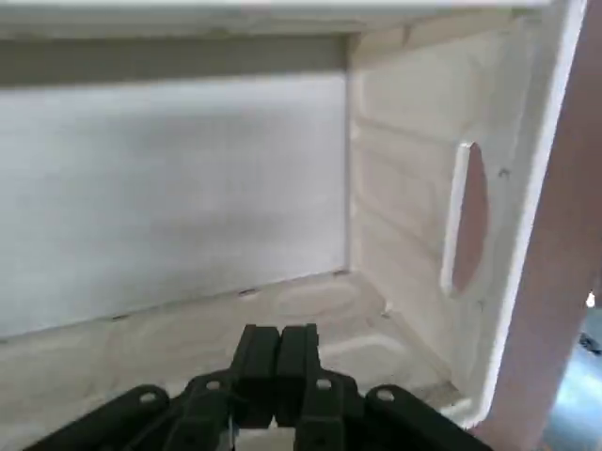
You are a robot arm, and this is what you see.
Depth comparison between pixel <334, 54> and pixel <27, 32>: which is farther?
Pixel <334, 54>
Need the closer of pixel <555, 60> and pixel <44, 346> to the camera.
Pixel <555, 60>
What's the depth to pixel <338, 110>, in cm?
34.4 cm
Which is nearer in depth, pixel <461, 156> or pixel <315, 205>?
Pixel <461, 156>
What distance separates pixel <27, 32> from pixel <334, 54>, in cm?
22.8 cm
